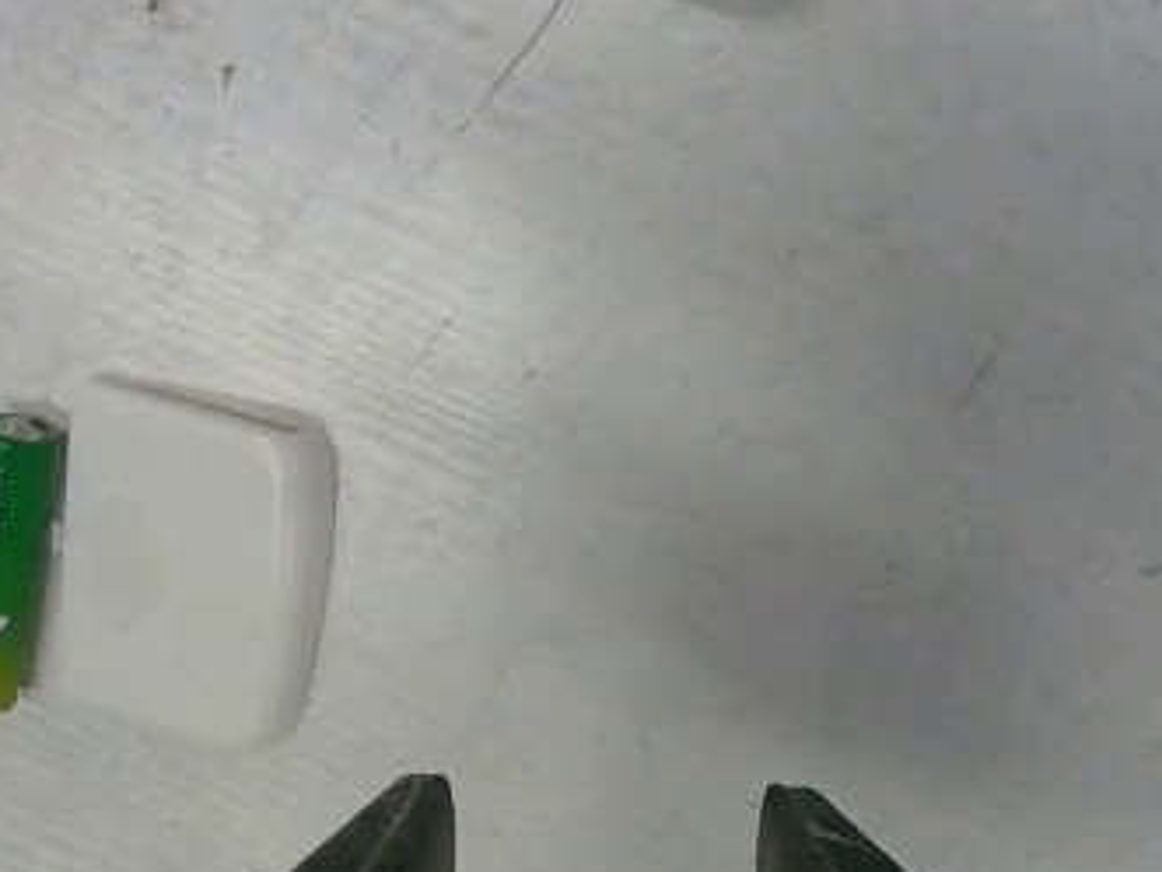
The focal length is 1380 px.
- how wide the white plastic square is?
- 1.4 inches.
